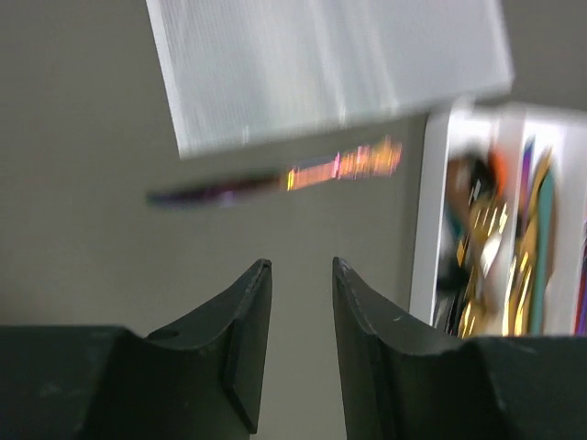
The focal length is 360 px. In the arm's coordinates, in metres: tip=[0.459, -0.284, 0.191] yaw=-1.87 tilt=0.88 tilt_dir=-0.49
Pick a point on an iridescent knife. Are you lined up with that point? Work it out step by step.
Iridescent knife: at (275, 181)
Going straight down, the gripper lands at: (260, 240)
Offset right in the picture ≈ 0.013 m
Offset up in the picture ≈ 0.051 m
Picture right, in the arm's axes = (cos(yaw), sin(yaw)) = (cos(-1.87), sin(-1.87)) = (-0.295, -0.956)
Picture up, in the arm's axes = (-sin(yaw), cos(yaw)) = (0.956, -0.295)
Move = offset right × picture right + offset up × picture up = 0.013 × (-0.295, -0.956) + 0.051 × (0.956, -0.295) = (0.045, -0.027) m
Target = tip + move = (0.459, -0.284) + (0.045, -0.027) = (0.504, -0.311) m
Distance to move = √(0.045² + (-0.027)²) = 0.052 m
Lined up (within 0.02 m)? 0.052 ≥ 0.02, so no
